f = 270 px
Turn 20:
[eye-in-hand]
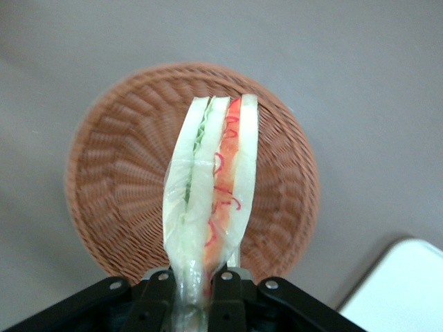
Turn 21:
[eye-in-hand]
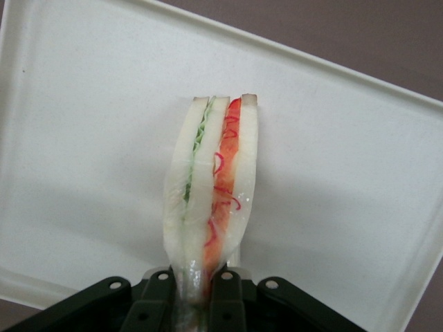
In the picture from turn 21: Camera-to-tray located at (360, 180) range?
22.1 centimetres

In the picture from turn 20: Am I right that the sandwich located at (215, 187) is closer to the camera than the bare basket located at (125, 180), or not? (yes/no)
yes

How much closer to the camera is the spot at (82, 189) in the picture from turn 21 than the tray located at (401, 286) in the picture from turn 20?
13.7 centimetres

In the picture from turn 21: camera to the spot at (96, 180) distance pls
22.1 centimetres

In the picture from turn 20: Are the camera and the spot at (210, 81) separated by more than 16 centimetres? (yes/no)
yes

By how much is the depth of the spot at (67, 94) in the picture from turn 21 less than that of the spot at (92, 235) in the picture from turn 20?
12.0 centimetres

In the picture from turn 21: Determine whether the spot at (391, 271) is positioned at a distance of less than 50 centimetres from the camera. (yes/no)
yes

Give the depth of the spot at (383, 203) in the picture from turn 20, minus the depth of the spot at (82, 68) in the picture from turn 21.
13.8 centimetres

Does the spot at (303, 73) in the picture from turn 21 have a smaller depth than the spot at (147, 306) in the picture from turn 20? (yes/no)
no

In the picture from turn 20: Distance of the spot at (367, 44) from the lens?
31.2 centimetres

